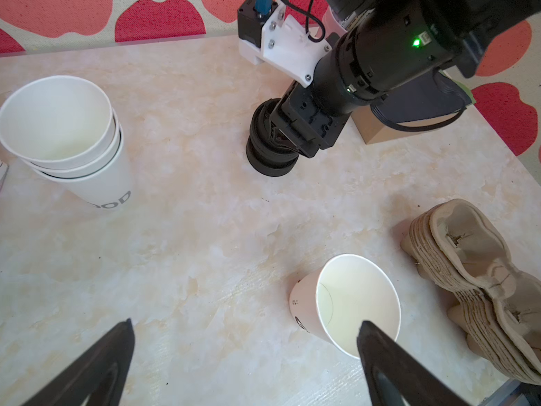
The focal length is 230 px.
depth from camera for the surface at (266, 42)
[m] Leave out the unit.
0.221

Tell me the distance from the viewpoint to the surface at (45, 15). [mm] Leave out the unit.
343

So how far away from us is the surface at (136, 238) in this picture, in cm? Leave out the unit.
29.7

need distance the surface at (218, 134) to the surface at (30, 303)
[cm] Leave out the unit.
32.6

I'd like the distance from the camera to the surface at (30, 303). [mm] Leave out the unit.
240

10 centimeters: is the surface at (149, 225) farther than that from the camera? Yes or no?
Yes.

